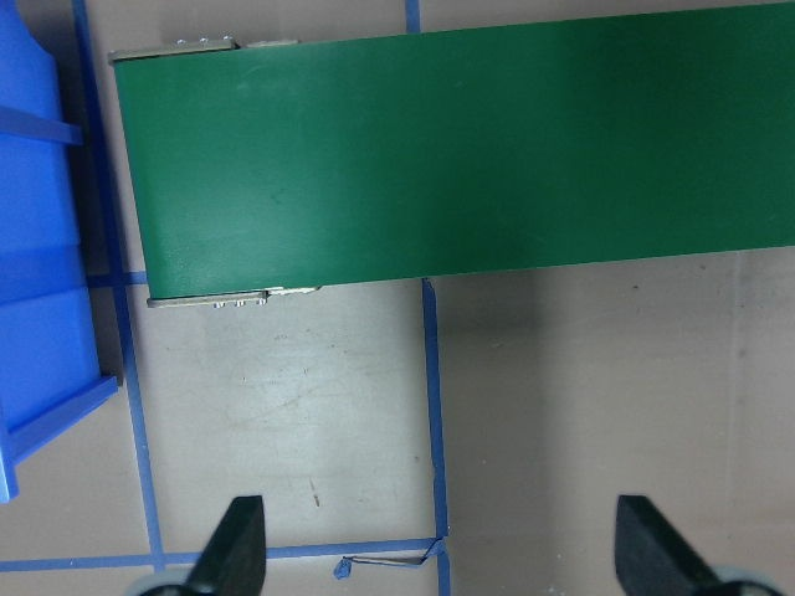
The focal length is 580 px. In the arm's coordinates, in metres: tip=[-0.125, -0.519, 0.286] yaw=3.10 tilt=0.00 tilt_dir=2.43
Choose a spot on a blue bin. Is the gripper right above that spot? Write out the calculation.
Blue bin: pixel (51, 381)
Where the gripper would land: (418, 330)
Gap right in the image ≈ -0.248 m
Gap up in the image ≈ -0.017 m
Image right, in the arm's axes = (cos(yaw), sin(yaw)) = (cos(3.10), sin(3.10)) = (-0.999, 0.042)
Image up, in the arm's axes = (-sin(yaw), cos(yaw)) = (-0.042, -0.999)
Move = gap right * image right + gap up * image up = -0.248 * (-0.999, 0.042) + (-0.017) * (-0.042, -0.999) = (0.248, 0.007) m
Goal = tip + move = (-0.125, -0.519) + (0.248, 0.007) = (0.123, -0.512) m
Length of the move = sqrt(0.248^2 + 0.007^2) = 0.248 m
Lined up (within 0.02 m)? 0.248 >= 0.02, so no
